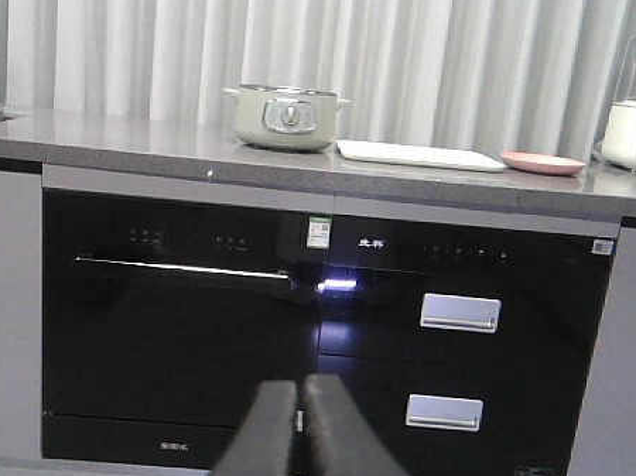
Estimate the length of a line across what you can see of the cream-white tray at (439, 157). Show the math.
True size: about 39.8 cm
Edges: (336, 149), (502, 163)
Apparent size = sqrt((502 - 336)^2 + (163 - 149)^2) = 167 px
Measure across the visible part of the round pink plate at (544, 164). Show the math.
True size: about 17.8 cm
Edges: (503, 158), (581, 170)
Apparent size = sqrt((581 - 503)^2 + (170 - 158)^2) = 79 px
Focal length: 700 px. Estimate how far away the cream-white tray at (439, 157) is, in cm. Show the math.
Depth = focal length * true size / apparent size = 700 * 39.8 / 167 = 166.8 cm
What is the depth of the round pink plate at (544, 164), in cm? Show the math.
Depth = focal length * true size / apparent size = 700 * 17.8 / 79 = 157.7 cm
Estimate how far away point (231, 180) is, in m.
1.413
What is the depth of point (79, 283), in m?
1.463
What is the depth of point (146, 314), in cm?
148.5
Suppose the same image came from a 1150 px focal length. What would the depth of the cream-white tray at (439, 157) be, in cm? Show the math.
Depth = focal length * true size / apparent size = 1150 * 39.8 / 167 = 274.1 cm
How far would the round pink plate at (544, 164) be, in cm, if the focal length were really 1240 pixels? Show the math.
Depth = focal length * true size / apparent size = 1240 * 17.8 / 79 = 279.4 cm
